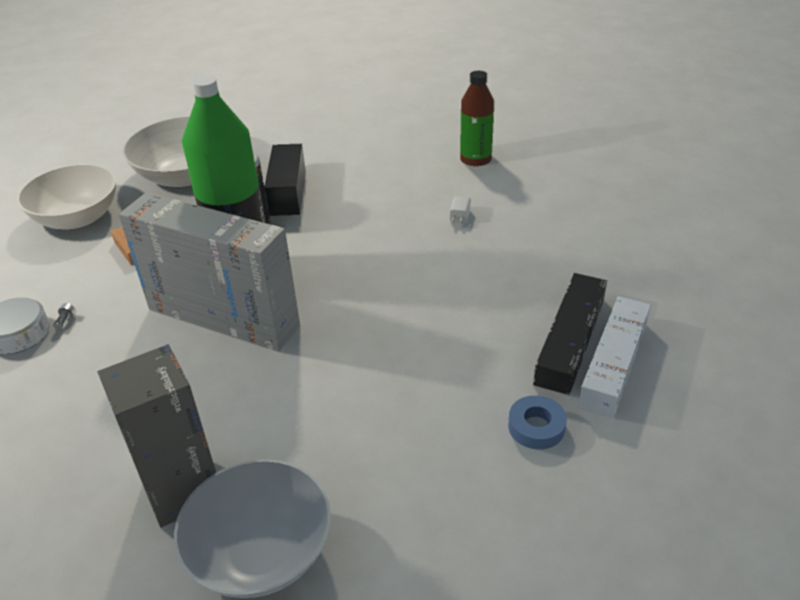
Taking depth into account, the surface at (549, 250) and the bolt seen at (64, 315) are 0.71 m apart.
The block seen at (285, 179) appears at a camera distance of 1.28 m.
Between the bottle seen at (477, 121) and the bolt seen at (64, 315), the one lying at greater depth is the bottle.
In camera coordinates, the surface at (123, 270) has a depth of 1.20 m.
